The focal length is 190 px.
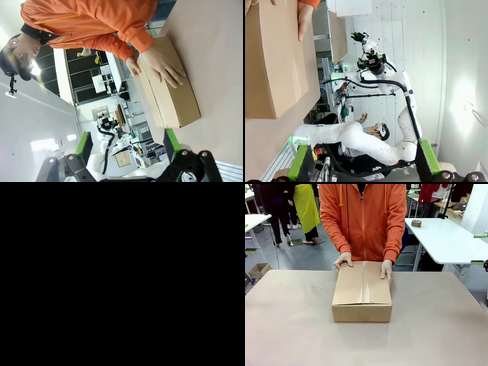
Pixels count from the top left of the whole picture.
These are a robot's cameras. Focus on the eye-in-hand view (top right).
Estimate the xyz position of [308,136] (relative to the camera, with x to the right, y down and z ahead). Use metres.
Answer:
(-0.309, 0.248, 0.987)

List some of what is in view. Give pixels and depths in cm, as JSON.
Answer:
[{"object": "box", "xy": [268, 52], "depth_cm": 40.7}]

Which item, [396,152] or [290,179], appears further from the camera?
[396,152]

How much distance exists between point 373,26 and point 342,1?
107.3 cm

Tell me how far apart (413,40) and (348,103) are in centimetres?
153.7

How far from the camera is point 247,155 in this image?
0.429 m

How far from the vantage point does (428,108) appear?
352.7 centimetres

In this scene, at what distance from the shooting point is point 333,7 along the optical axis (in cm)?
207.2

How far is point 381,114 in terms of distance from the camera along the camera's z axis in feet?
11.499

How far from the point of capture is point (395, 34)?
10.305 ft

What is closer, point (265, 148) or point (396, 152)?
point (265, 148)

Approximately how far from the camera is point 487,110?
2.030 meters

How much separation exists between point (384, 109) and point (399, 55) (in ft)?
3.267

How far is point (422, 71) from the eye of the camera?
3309 mm

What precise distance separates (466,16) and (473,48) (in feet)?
1.446

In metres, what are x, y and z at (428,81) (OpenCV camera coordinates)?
(1.113, -0.168, 3.358)

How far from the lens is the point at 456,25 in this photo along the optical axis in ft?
8.397
